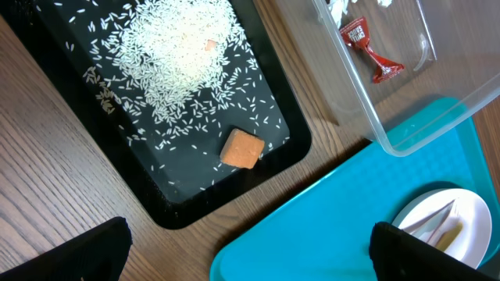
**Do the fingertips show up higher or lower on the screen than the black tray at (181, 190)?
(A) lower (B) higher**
(A)

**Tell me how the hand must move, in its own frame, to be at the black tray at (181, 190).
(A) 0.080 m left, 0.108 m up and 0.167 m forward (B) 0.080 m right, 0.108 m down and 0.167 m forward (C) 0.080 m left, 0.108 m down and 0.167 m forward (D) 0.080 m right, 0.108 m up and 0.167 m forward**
(C)

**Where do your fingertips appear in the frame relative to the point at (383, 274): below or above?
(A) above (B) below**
(A)

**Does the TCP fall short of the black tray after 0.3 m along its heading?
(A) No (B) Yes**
(A)

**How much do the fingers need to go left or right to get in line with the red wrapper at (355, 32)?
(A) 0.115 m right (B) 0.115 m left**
(A)

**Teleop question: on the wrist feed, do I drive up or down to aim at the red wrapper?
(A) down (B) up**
(B)

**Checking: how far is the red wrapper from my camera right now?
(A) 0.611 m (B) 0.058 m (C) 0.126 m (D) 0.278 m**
(D)

